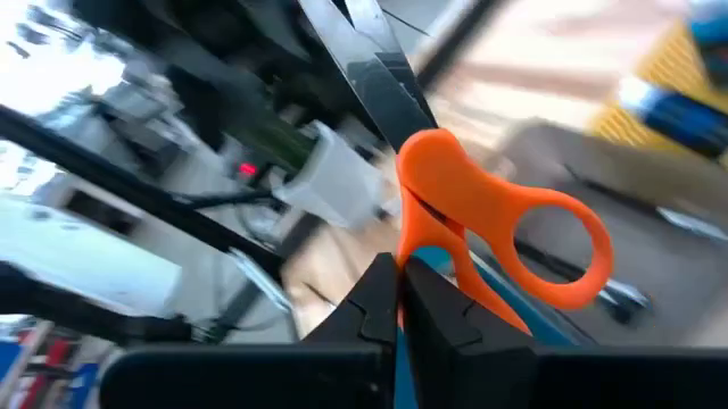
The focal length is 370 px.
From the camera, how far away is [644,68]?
0.326 meters

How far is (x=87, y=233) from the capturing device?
366.3 cm

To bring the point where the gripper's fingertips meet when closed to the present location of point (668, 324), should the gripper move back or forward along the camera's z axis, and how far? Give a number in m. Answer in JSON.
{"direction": "forward", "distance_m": 0.152}

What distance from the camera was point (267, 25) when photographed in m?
0.236

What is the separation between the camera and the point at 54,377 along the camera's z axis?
11.116 feet

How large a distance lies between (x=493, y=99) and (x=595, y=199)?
0.260 metres

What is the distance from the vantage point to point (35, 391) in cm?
324.4

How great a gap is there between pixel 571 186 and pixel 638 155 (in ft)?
0.336

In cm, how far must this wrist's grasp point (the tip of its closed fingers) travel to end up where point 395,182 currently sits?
52.8

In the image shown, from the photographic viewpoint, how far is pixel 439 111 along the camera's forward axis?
65.1 centimetres

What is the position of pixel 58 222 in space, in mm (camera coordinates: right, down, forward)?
(-2947, 148, 3532)

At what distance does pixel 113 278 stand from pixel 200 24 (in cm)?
436.3

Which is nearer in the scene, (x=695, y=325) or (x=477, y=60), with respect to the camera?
(x=695, y=325)

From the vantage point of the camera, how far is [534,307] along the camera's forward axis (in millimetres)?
334

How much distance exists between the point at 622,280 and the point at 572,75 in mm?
285

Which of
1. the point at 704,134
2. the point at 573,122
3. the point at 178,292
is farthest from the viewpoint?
the point at 178,292

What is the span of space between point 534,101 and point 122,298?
14.449ft

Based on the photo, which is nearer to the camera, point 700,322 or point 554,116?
point 700,322

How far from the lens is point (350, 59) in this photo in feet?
0.361

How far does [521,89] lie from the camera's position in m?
0.523

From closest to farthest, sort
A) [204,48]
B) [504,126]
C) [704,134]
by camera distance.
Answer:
[204,48]
[704,134]
[504,126]

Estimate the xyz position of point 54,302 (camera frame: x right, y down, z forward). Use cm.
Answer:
(-56.8, 17.6, 67.1)

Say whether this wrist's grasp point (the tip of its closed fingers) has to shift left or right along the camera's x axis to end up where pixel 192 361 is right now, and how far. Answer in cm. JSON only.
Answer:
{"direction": "left", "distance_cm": 2.7}

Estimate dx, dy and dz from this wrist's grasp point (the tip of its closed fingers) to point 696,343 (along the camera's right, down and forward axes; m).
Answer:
(0.212, 0.073, 0.136)

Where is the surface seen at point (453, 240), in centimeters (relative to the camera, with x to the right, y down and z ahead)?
(2.5, 0.9, 10.2)

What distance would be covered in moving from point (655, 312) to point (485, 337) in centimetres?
28.9

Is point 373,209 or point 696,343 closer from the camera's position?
point 696,343
